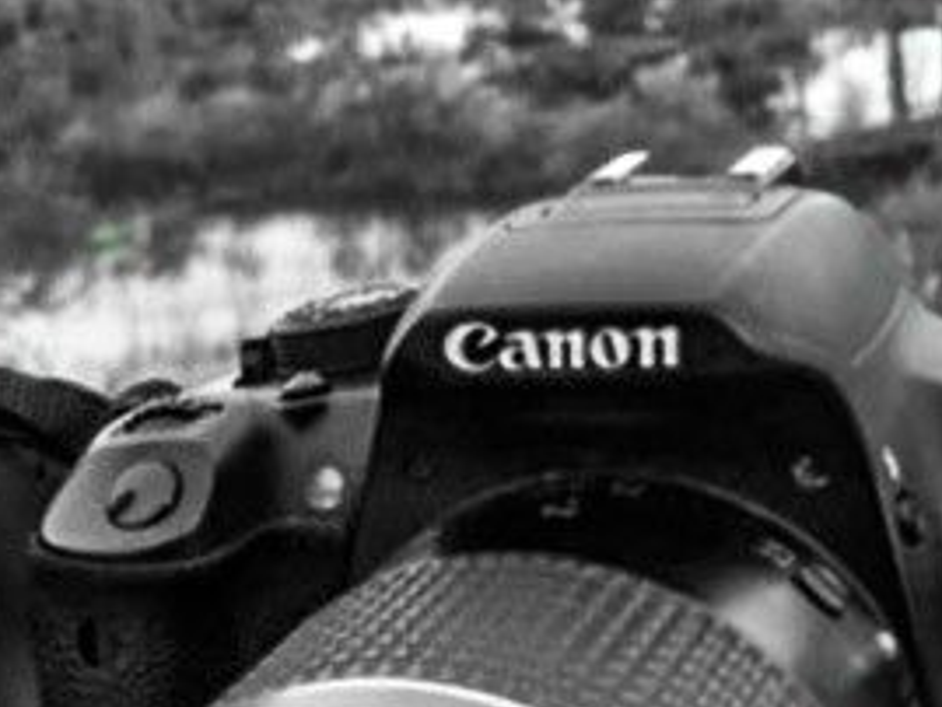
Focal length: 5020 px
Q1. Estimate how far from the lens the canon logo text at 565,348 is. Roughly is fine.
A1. approximately 56cm

